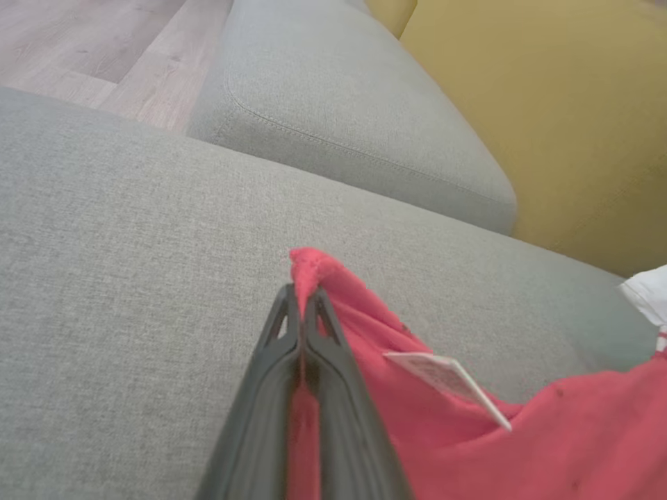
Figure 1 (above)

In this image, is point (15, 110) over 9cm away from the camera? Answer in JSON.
{"value": true}
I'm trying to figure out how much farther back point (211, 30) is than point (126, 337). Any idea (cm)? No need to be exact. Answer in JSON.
{"value_cm": 140}
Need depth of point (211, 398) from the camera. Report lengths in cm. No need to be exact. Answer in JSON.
{"value_cm": 13}
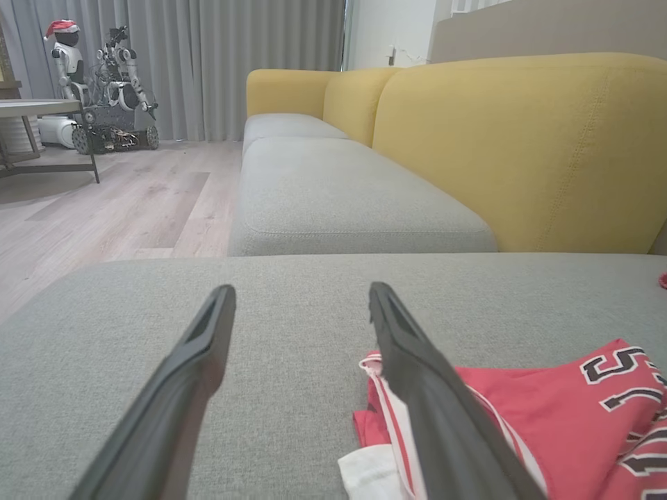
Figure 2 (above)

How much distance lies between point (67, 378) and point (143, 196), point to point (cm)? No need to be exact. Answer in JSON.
{"value_cm": 180}
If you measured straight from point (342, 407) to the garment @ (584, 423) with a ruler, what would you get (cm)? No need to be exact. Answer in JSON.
{"value_cm": 15}
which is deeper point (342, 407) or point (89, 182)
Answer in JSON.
{"value": "point (89, 182)"}
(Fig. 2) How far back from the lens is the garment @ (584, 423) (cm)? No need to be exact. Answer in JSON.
{"value_cm": 21}
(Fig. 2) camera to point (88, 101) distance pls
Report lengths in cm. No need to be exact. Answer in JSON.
{"value_cm": 287}
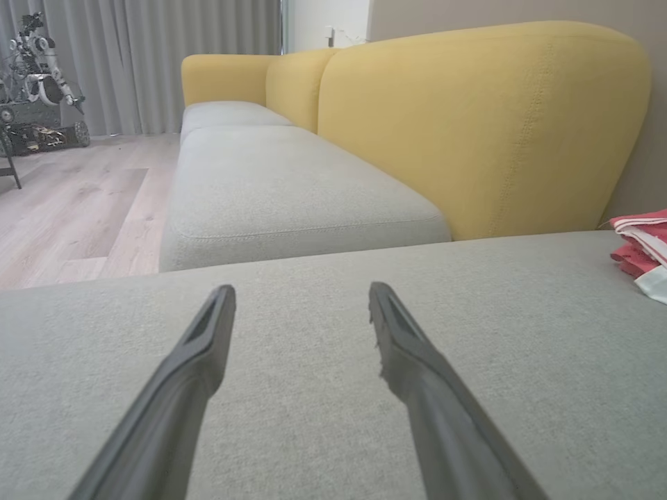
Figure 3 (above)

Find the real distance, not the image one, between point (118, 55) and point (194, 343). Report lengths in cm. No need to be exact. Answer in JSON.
{"value_cm": 383}
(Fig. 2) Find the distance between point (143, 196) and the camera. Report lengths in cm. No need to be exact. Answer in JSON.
{"value_cm": 179}
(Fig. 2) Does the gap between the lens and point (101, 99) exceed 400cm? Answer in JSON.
{"value": false}
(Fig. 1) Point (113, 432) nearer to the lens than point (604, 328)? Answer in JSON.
{"value": true}
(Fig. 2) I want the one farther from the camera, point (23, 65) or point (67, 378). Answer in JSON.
{"value": "point (23, 65)"}
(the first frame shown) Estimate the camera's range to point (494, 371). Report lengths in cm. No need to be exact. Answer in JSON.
{"value_cm": 22}
